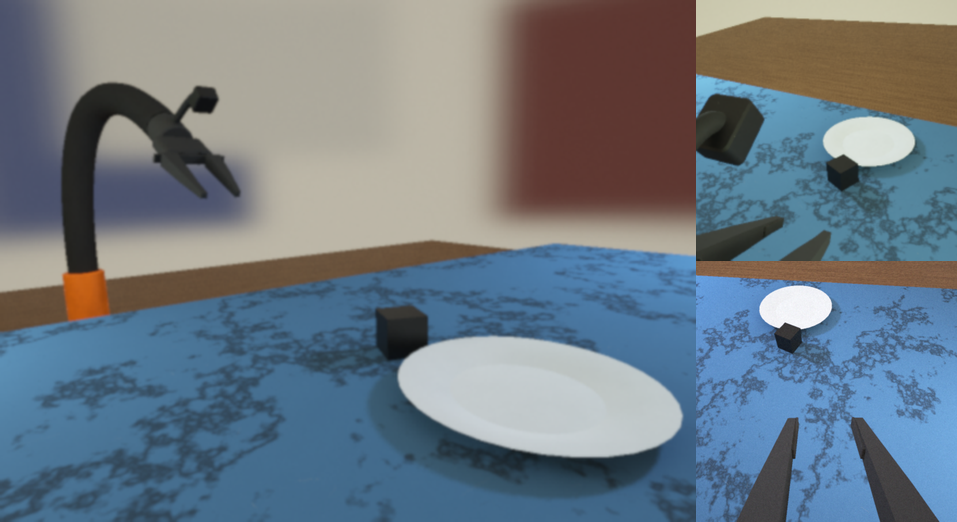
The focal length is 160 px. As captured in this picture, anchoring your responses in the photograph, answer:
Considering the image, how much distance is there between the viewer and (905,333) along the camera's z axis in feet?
1.667

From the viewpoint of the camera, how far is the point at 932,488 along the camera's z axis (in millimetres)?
308

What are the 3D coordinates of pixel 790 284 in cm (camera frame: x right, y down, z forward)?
(-14.2, -42.1, 62.3)

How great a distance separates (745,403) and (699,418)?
102 millimetres

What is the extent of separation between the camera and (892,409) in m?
0.381

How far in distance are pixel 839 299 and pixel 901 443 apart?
1.648 ft

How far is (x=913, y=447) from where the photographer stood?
0.342m

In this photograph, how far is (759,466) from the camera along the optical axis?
0.985ft

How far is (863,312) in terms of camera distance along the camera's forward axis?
1.809 feet

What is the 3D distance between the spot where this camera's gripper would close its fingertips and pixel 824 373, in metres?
0.282

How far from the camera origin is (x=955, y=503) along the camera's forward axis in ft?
0.984

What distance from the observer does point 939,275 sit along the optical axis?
194.0cm

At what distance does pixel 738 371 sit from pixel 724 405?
10.2 centimetres

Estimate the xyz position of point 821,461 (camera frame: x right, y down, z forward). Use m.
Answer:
(-0.011, 0.135, 0.315)

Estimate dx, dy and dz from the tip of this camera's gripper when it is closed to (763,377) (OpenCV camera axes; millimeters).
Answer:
(-160, -64, 254)

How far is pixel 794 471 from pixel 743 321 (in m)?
0.482

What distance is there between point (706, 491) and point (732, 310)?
1.778 ft

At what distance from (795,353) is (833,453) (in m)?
0.280

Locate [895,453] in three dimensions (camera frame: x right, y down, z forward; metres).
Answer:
(0.132, 0.121, 0.333)

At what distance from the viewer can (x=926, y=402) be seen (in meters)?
0.395
